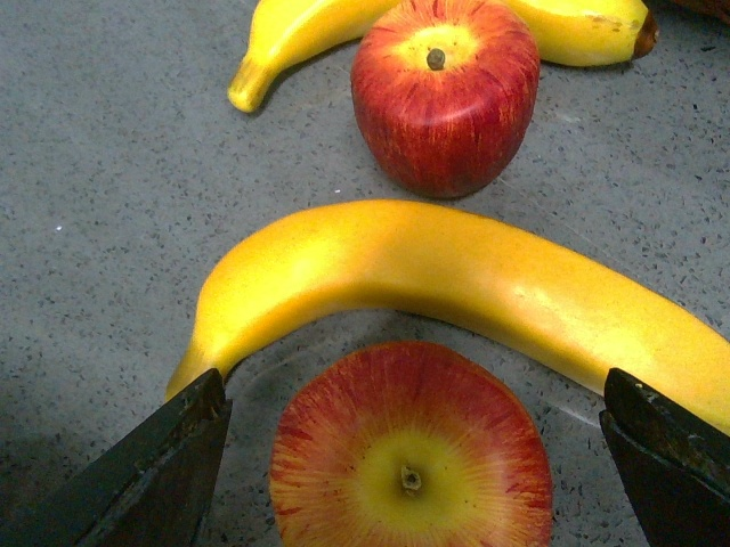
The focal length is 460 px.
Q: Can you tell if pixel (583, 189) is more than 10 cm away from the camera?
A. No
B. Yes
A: B. Yes
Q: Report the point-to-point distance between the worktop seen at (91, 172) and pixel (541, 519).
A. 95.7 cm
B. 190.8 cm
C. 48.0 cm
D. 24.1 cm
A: D. 24.1 cm
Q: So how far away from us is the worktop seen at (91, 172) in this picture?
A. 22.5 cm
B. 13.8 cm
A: A. 22.5 cm
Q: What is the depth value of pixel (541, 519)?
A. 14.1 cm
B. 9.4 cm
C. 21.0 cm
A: B. 9.4 cm
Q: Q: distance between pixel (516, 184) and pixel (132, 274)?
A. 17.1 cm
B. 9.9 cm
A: A. 17.1 cm
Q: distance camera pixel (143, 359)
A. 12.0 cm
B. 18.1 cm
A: B. 18.1 cm
